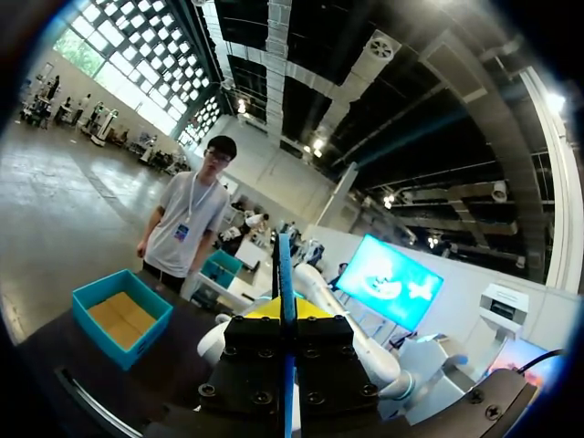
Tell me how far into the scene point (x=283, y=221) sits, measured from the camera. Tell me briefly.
I'd estimate 7.42 m.

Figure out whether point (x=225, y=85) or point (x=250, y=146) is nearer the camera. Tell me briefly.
It looks like point (x=225, y=85) is nearer.

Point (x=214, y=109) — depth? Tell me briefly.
Looks like 7.24 m.

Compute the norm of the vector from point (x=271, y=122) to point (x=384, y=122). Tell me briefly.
About 4.38 m apart.

